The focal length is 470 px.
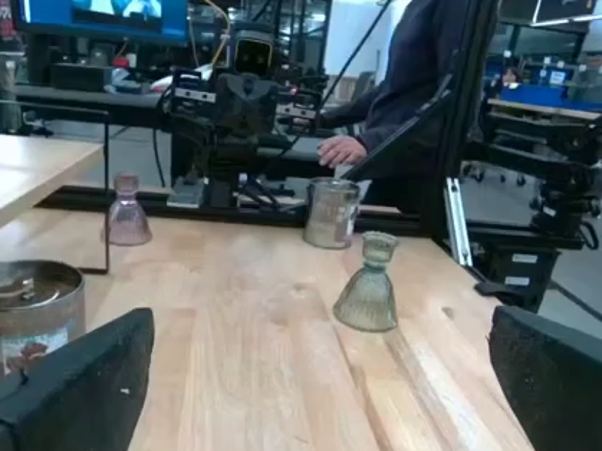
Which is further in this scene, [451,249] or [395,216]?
[395,216]

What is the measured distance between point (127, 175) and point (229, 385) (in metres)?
0.358

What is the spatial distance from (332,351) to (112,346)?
0.368m

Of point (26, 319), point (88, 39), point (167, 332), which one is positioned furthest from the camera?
point (88, 39)

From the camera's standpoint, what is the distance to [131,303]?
1.525ft

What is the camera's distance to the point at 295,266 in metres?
0.611

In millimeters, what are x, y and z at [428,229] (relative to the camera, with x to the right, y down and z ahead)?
(216, 7, 805)

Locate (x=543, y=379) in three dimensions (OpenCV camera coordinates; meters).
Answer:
(0.045, 0.029, 0.088)

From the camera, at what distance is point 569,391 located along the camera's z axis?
82 mm

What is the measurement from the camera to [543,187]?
0.860 meters

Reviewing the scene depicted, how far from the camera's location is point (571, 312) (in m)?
2.646

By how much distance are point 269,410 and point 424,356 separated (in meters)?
0.175

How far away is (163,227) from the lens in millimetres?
682

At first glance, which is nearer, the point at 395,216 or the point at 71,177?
the point at 71,177

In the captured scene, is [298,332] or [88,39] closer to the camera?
[298,332]

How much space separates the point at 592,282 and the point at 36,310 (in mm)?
3462

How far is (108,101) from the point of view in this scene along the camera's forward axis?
3.335 feet

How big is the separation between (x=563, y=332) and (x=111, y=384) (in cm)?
8.5

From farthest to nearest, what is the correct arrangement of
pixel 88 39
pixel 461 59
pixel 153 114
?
pixel 88 39, pixel 153 114, pixel 461 59

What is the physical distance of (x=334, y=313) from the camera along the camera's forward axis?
1.656ft

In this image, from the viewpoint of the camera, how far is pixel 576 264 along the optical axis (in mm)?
3353

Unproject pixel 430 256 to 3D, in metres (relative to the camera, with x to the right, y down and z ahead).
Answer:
(0.195, 0.047, 0.716)

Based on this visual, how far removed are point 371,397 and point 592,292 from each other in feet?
10.067
